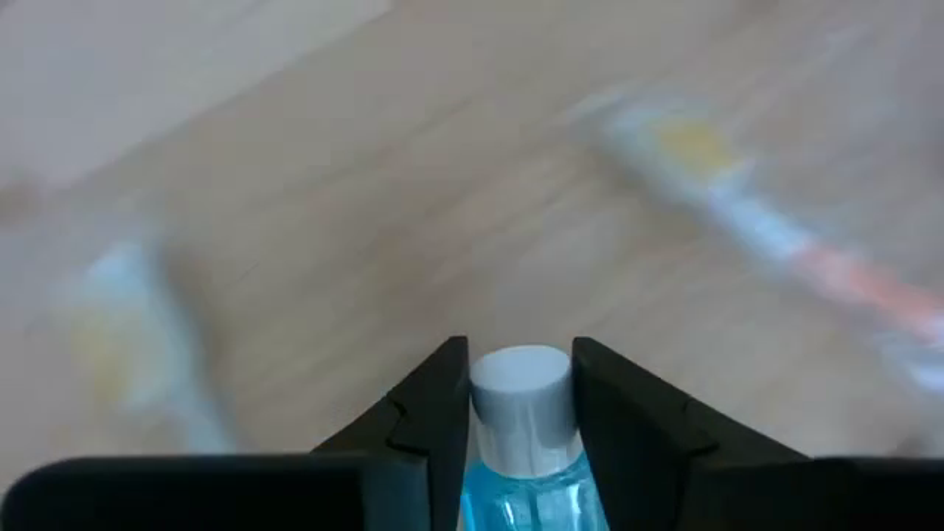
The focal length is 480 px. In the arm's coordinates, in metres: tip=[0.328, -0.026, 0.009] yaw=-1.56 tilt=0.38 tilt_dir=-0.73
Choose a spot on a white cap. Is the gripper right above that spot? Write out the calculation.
White cap: pixel (519, 387)
Spot straight below the gripper: (520, 353)
Error right in the picture ≈ -0.005 m
Error up in the picture ≈ -0.003 m
Picture right, in the arm's axes = (cos(yaw), sin(yaw)) = (cos(-1.56), sin(-1.56)) = (0.011, -1.000)
Picture up, in the arm's axes = (-sin(yaw), cos(yaw)) = (1.000, 0.011)
Move = error right × picture right + error up × picture up = -0.005 × (0.011, -1.000) + (-0.003) × (1.000, 0.011) = (-0.003, 0.005) m
Target = tip + move = (0.328, -0.026) + (-0.003, 0.005) = (0.325, -0.021) m
Distance to move = √((-0.003)² + 0.005²) = 0.006 m
Lined up (within 0.02 m)? 0.006 < 0.02, so yes
